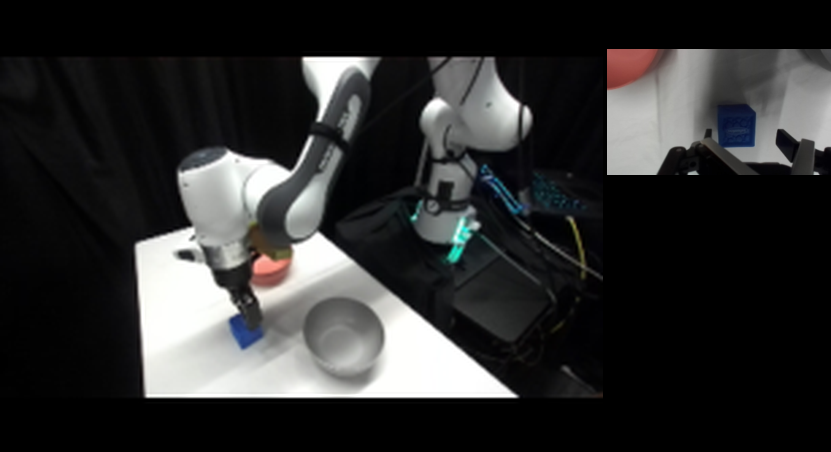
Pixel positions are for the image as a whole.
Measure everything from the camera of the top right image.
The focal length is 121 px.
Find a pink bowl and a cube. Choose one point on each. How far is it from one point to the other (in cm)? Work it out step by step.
Pink bowl: at (627, 67), depth ~ 19.6 cm
Cube: at (736, 125), depth ~ 18.0 cm
Offset across the image ~ 19.7 cm
Depth offset = 19.6 - 18.0 = 1.6 cm
Total distance = sqrt(offset across the image**2 + depth offset**2) = sqrt(19.7**2 + 1.6**2) = 19.8 cm
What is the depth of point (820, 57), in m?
0.154
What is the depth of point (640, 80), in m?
0.209
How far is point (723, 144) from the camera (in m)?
0.188
